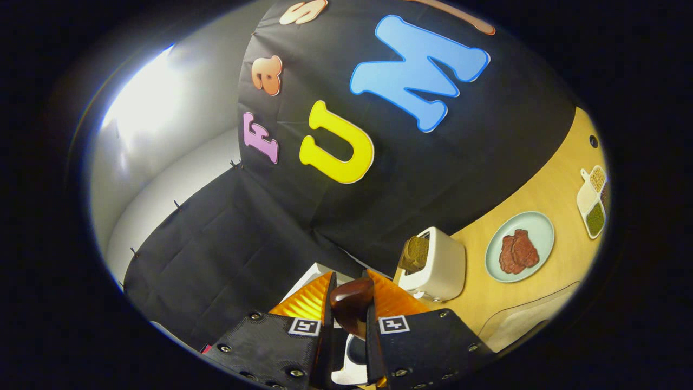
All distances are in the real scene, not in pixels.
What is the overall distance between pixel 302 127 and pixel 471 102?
1.924ft

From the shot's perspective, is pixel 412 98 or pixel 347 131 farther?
pixel 347 131

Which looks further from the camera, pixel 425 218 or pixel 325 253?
pixel 325 253

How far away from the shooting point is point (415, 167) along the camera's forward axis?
0.51m

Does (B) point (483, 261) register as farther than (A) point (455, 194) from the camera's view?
No

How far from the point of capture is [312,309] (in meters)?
0.08

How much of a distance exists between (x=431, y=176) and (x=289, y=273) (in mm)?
908

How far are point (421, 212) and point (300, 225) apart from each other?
2.415ft

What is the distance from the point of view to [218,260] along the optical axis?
0.83 meters

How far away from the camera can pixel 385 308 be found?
0.08 meters

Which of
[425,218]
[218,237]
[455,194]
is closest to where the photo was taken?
[455,194]

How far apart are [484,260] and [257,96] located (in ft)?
3.73

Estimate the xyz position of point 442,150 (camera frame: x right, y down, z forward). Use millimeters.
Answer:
(271, -154, 424)

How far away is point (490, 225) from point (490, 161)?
0.25 metres

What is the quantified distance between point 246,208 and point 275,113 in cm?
72.1

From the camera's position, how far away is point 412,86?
33.6cm

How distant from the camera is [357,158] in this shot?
59.2 cm

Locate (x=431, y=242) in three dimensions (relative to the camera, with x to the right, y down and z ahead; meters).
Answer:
(0.230, 0.138, 0.420)

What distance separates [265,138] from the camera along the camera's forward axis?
2.459ft

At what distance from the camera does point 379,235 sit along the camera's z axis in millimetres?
791

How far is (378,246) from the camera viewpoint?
2.784 ft

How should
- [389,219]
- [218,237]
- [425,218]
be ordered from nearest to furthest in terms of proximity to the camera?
[425,218] < [389,219] < [218,237]

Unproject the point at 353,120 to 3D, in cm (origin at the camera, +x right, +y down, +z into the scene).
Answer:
(1.9, -28.0, 50.1)
